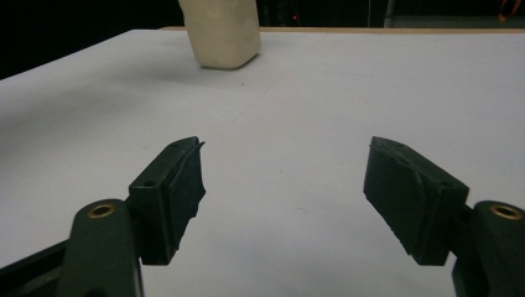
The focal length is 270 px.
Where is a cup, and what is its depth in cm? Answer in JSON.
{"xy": [223, 31], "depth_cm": 32.9}
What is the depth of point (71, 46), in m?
0.76
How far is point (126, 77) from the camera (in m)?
0.40
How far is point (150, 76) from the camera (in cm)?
39.2
